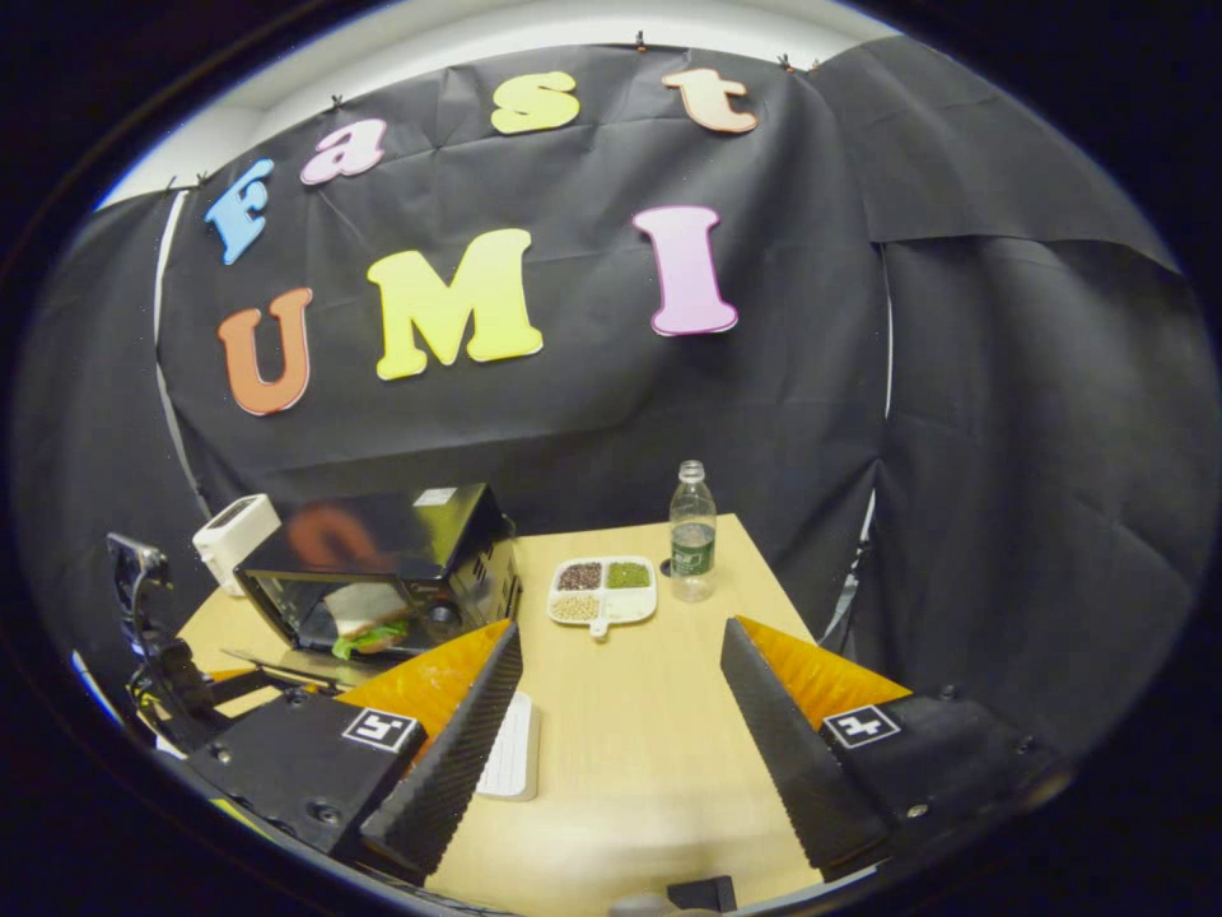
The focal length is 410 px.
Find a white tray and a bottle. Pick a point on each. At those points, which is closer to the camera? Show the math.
White tray: pixel (626, 603), depth: about 54.7 cm
Bottle: pixel (694, 501), depth: about 48.8 cm
Comparison: 48.8 < 54.7
Answer: bottle
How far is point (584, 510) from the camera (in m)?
0.84
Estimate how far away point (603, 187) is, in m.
0.62
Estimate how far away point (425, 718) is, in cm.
7.7
